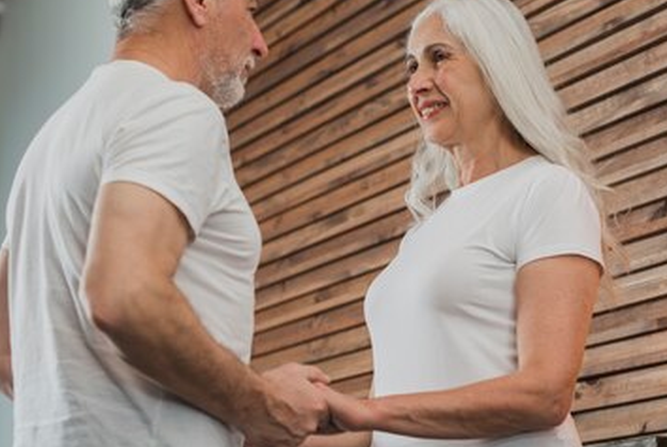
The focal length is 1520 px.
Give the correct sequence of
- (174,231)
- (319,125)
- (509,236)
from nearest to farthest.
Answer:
(174,231) → (509,236) → (319,125)

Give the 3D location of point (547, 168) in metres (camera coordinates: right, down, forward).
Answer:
(0.27, -0.07, 1.91)

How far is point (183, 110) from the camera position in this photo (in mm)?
1565

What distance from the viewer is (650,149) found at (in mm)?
2878

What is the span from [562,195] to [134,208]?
60 cm

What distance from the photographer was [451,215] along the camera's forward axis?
197 cm

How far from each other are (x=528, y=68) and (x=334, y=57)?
7.03 feet

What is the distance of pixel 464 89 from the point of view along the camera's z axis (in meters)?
2.05

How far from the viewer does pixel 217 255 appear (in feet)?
5.19

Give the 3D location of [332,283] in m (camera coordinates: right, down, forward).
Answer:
(0.00, 0.16, 3.98)

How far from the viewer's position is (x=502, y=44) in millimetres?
2052

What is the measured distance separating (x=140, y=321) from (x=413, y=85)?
76 centimetres

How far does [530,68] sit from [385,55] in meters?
1.88

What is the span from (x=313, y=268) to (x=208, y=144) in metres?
2.56

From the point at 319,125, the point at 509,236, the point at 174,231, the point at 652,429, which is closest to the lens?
the point at 174,231

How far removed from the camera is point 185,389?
149cm

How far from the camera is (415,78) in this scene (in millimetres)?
2105

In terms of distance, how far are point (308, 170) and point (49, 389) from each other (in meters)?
2.70

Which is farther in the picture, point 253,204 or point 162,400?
point 253,204

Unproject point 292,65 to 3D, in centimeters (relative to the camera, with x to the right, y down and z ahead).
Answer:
(-12, -46, 440)

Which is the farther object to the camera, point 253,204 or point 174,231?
point 253,204

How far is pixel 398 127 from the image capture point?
3790 millimetres

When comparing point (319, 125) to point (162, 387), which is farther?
point (319, 125)
